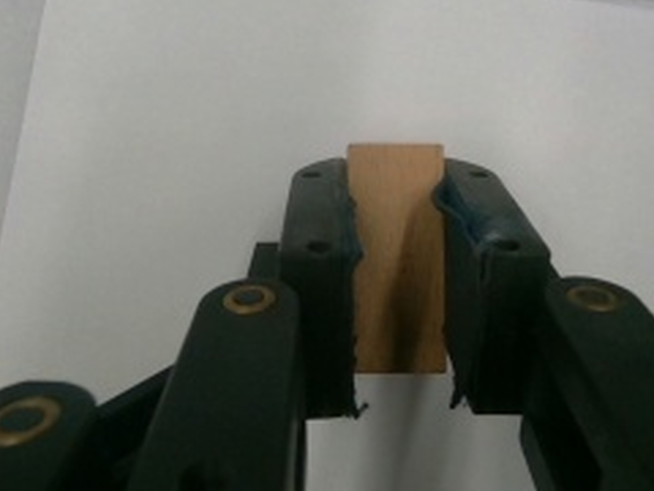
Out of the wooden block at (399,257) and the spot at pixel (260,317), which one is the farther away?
the wooden block at (399,257)
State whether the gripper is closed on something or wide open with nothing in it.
The gripper is closed on an object.
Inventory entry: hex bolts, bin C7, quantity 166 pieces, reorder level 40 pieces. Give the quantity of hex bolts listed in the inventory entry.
166 pieces
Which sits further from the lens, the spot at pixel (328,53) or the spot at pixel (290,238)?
the spot at pixel (328,53)
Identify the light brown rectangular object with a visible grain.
It is a wooden block.
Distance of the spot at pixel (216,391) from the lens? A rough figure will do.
0.06 metres
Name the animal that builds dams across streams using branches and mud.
The beaver builds dams from branches and mud.
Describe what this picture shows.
A black robotic gripper holds a rectangular wooden block between its two fingers above a white, paper-like surface.
